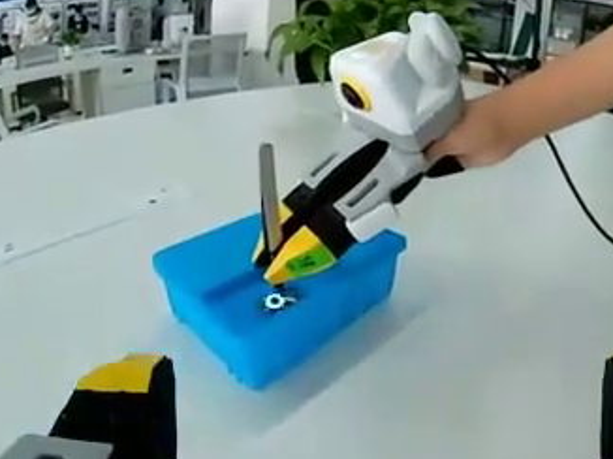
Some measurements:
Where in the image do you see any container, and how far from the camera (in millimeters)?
(249, 337), 216 mm
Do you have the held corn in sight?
Nope.
